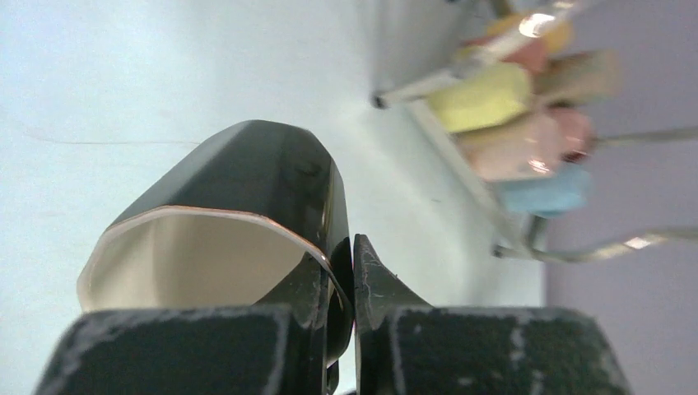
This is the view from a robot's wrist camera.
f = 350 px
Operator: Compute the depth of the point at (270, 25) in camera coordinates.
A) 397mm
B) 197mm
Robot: A
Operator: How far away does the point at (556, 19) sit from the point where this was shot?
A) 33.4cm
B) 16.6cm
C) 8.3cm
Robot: A
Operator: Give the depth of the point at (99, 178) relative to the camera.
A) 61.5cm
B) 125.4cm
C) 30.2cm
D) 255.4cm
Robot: C
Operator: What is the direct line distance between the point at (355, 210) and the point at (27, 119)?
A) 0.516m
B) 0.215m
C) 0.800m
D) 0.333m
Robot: D
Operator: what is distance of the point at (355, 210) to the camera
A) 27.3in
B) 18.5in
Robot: B
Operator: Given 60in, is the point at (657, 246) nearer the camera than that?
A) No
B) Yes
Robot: B
